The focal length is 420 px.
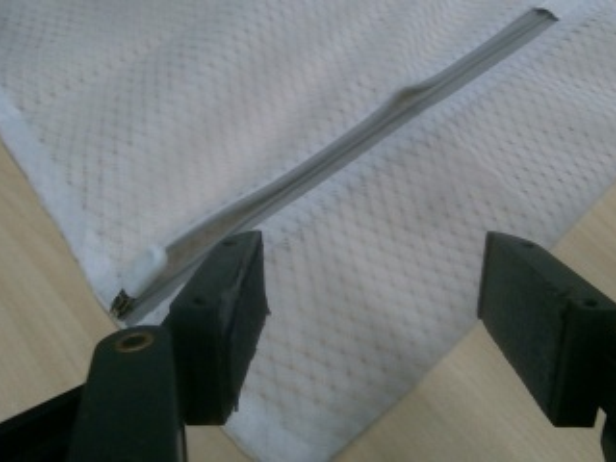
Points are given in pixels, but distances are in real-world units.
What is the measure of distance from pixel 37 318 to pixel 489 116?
0.200 m

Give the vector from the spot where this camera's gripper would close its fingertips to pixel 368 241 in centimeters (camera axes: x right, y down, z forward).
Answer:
(0.8, -0.2, 5.0)

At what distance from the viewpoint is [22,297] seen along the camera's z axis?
155mm

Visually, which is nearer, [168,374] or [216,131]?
[168,374]

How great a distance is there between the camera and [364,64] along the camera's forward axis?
0.667 ft

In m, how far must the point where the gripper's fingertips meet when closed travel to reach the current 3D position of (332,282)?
0.045

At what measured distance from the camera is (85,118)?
0.189m

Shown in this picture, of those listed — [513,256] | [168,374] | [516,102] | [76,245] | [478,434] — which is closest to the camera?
[168,374]

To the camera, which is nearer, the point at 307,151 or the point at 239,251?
the point at 239,251

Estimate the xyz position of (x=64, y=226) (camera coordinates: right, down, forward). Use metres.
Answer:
(-0.093, -0.002, 0.166)

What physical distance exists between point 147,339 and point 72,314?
10.3 cm

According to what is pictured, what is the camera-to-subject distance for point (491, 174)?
0.570 feet

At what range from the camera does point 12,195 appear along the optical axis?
0.174m

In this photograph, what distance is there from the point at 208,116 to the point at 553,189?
0.153 m

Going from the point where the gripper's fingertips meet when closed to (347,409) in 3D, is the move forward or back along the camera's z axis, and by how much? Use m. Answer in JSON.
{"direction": "forward", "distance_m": 0.024}

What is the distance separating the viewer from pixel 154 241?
0.533 ft

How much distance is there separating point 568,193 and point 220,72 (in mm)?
166

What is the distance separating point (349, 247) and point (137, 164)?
9.5 cm

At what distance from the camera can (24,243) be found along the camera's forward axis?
6.47 inches

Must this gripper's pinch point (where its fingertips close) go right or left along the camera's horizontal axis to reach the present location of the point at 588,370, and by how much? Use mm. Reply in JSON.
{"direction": "right", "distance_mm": 31}

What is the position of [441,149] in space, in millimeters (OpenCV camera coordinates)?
(58, -36, 178)

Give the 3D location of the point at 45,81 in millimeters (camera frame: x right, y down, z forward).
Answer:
(-120, -68, 198)

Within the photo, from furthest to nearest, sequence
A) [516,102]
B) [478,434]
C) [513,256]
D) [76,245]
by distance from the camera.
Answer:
[516,102] → [76,245] → [478,434] → [513,256]

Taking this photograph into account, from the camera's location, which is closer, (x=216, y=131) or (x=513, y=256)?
(x=513, y=256)

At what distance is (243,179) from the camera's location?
0.176 meters

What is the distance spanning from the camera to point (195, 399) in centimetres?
7.0

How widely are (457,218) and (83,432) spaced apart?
14.6cm
